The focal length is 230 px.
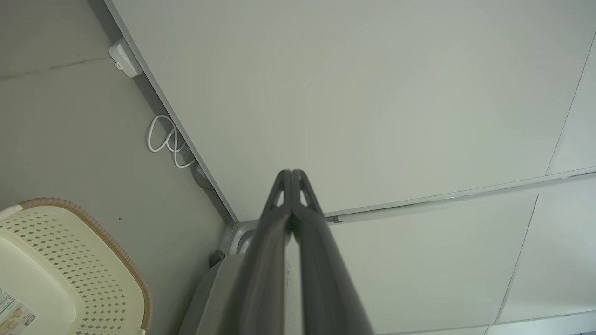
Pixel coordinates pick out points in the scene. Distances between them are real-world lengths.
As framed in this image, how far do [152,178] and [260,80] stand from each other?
1.416 ft

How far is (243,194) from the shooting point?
88.3cm

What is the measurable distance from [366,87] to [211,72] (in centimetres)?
44.1

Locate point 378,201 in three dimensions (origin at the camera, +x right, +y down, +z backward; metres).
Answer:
(0.308, 0.160, -0.871)

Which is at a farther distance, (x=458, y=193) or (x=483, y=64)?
(x=458, y=193)

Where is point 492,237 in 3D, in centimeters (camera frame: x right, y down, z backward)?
(81.8, 32.8, -92.6)

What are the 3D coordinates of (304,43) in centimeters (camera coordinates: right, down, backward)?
(1.8, -30.2, -58.8)

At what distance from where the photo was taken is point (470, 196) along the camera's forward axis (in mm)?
834

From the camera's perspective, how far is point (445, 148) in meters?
0.73

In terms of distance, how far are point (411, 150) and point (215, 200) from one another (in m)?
0.79

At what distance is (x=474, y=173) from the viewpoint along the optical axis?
779mm

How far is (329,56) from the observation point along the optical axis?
1.974ft

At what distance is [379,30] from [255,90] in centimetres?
36.3

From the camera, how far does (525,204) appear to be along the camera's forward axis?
2.710 feet

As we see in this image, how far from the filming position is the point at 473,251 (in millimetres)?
975

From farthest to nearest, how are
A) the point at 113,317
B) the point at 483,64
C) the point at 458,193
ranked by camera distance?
the point at 458,193 > the point at 483,64 > the point at 113,317

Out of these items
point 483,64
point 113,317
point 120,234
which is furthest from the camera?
point 483,64

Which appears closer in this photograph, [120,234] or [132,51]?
[120,234]

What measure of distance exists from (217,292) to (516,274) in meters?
1.36

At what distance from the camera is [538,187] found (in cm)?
78.5

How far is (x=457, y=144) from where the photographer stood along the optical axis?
0.72 m

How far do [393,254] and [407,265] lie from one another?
0.363 feet

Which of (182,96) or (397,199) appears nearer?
(182,96)
